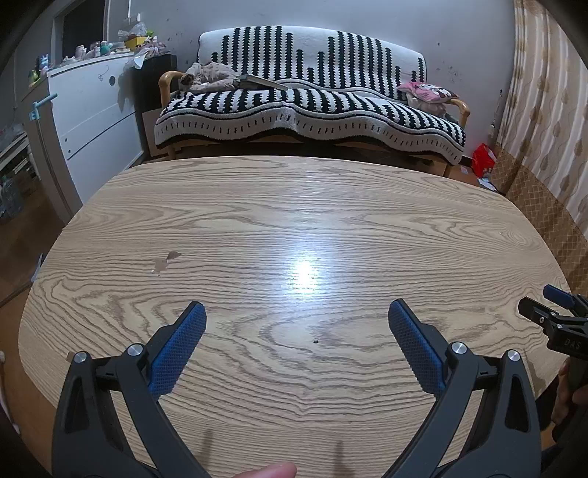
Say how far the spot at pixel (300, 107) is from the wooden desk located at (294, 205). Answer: My estimate is 0.725m.
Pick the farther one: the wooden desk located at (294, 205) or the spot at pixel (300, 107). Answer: The spot at pixel (300, 107) is the farther one.
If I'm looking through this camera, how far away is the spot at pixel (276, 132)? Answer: That's 0.902m.
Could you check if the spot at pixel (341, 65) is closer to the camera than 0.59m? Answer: No
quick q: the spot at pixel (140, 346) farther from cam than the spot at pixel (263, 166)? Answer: No
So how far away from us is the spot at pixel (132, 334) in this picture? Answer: About 0.175m.
